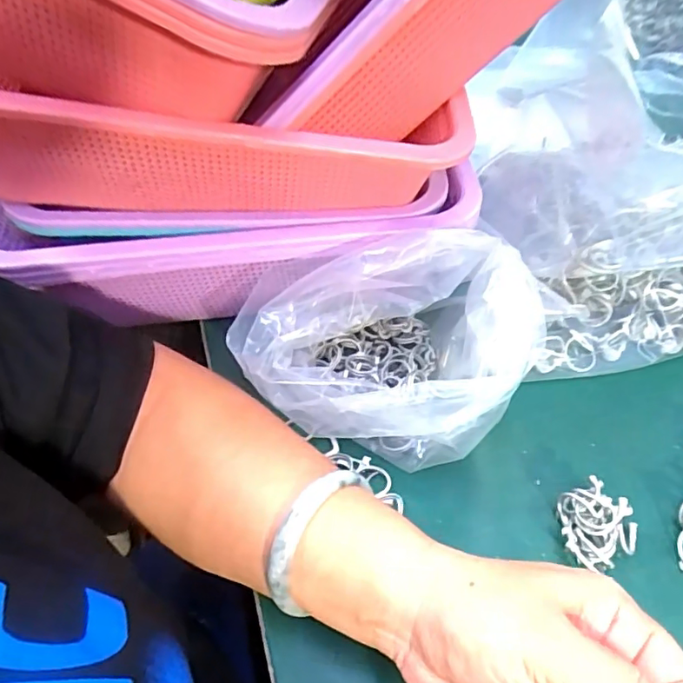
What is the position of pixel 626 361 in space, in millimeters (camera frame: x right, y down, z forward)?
(199, 15, 358)

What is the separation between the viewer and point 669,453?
31.4cm

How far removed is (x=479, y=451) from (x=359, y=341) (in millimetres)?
111

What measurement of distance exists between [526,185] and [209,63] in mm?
302

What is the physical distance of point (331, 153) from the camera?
28.1 cm

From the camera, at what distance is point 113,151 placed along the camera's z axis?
0.950 feet

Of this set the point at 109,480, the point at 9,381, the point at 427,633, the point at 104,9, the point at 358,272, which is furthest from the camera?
the point at 358,272

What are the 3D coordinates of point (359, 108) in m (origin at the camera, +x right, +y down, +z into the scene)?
(0.012, -0.124, 0.308)

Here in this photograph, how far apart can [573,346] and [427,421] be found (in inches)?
5.55

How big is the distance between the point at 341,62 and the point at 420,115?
0.067 meters

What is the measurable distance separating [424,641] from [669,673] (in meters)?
0.087

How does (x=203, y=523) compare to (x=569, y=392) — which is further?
(x=569, y=392)

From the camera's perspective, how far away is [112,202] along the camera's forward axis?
326 mm

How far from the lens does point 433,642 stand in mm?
179

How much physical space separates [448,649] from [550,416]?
0.653 feet

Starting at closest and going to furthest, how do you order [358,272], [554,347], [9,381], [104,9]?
[9,381], [104,9], [358,272], [554,347]

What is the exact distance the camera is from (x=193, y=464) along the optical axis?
9.89 inches

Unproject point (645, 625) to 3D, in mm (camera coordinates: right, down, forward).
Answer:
(111, 104, 177)

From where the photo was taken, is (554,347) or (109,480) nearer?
(109,480)

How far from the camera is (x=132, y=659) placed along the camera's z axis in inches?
7.21

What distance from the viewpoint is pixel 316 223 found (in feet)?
1.069

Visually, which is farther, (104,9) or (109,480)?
(109,480)

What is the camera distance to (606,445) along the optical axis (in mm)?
322
